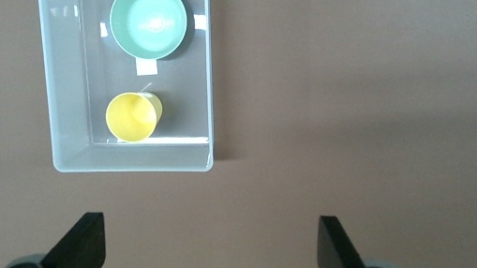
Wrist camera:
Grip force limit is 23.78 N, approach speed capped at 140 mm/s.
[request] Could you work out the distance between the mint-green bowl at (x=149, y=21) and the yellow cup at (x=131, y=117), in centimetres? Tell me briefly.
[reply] ~16.3cm
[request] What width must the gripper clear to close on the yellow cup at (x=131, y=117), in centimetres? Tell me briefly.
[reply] Somewhere near 8.1cm.
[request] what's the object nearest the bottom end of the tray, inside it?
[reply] a yellow cup
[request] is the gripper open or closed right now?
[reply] The gripper is open, with its two fingers well apart.
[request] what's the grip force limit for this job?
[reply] 23.78 N
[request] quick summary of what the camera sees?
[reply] A light grey plastic tray holding a mint-green bowl and a yellow cup sits on a brown surface, with two black gripper fingers at the bottom edge.
